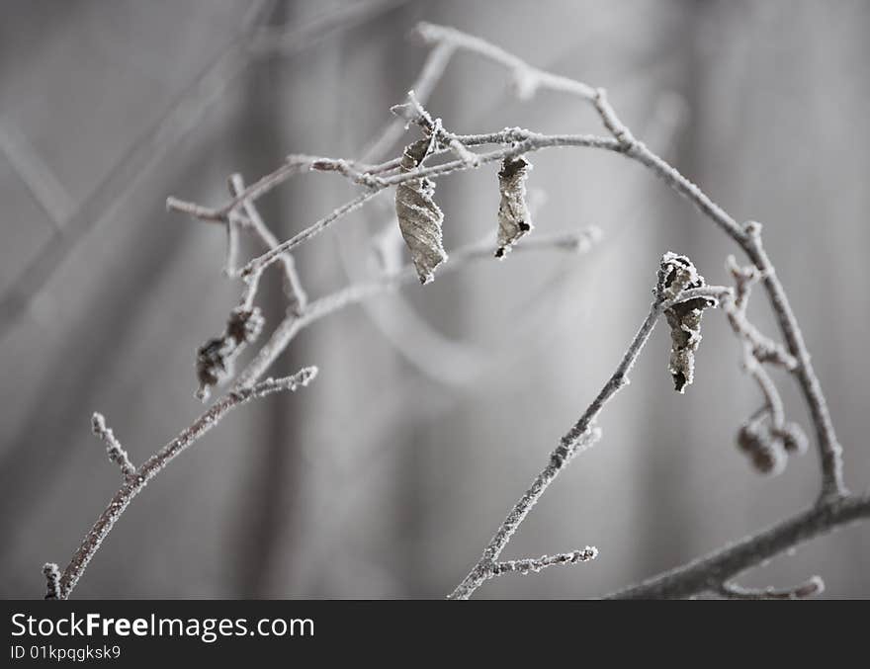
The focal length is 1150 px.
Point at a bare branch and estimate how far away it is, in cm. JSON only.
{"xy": [578, 432], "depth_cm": 34.0}
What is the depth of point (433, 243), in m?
0.319
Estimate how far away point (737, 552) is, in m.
0.349
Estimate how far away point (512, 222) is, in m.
0.319
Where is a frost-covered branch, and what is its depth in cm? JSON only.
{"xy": [515, 222], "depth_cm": 31.9}
